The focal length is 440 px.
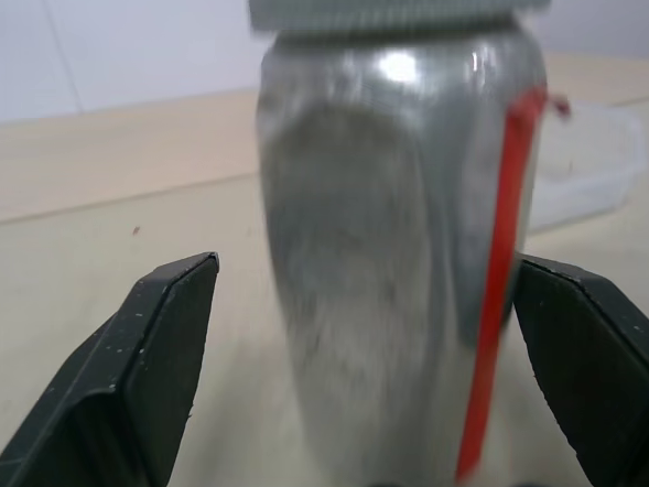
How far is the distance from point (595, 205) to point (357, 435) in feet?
0.658

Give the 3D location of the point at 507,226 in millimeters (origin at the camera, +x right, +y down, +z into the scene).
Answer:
(28, -3, 67)

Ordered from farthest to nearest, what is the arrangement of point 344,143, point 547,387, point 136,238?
point 136,238
point 547,387
point 344,143

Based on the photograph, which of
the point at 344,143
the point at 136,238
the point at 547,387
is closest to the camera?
the point at 344,143

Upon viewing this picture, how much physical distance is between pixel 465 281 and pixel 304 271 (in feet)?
0.088

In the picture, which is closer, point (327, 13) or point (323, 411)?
point (327, 13)

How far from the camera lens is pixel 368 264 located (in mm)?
70

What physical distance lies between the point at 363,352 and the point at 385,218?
27 millimetres

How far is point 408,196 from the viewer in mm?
63

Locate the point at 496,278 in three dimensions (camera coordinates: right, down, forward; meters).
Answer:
(0.028, 0.006, 0.071)

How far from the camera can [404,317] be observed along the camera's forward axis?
0.072m

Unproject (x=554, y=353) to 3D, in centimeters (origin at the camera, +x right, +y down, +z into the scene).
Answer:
(4.3, 2.0, 8.0)

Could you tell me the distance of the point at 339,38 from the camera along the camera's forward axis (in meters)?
0.063

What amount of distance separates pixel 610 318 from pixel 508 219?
0.023 meters

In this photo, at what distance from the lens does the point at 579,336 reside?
7.3 cm

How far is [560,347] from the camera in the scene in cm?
7.9

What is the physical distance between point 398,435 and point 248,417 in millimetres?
59

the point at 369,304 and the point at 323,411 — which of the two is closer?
the point at 369,304

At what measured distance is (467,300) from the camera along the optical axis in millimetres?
71

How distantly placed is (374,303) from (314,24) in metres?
0.045

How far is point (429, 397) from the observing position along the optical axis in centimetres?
7.9

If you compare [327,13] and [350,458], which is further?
[350,458]

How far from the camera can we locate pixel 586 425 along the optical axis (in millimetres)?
72
